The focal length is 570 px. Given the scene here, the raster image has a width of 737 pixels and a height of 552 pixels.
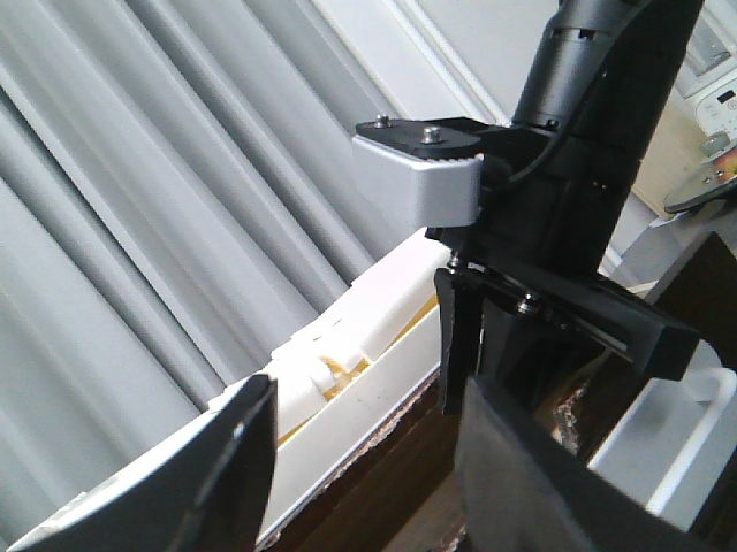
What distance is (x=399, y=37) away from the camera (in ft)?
3.833

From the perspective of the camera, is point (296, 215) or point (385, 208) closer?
point (385, 208)

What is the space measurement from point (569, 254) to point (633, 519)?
0.157 m

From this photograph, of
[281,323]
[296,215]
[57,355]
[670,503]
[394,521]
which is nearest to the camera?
[670,503]

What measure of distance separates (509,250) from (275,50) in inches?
35.89

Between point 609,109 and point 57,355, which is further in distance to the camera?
point 57,355

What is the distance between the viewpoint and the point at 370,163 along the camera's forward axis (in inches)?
8.27

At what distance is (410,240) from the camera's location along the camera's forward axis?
0.430m

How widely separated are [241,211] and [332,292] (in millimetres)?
197

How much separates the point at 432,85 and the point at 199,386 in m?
0.746

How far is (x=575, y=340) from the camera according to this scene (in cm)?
23.0

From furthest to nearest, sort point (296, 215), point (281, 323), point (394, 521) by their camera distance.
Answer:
point (296, 215)
point (281, 323)
point (394, 521)

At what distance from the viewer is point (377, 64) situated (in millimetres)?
1127

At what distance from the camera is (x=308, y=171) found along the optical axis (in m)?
1.023

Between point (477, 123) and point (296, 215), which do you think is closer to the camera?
point (477, 123)

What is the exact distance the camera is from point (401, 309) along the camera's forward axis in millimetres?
341

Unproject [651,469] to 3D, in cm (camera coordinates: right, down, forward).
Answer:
(11.0, 8.5, 22.4)

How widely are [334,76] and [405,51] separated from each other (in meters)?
0.178

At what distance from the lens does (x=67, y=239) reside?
784 mm

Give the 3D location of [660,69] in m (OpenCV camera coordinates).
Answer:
(0.104, -0.065, 0.204)

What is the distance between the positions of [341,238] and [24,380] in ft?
1.617

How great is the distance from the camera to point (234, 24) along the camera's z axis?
1.030 m

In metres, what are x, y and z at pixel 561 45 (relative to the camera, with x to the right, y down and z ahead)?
(0.071, -0.077, 0.212)
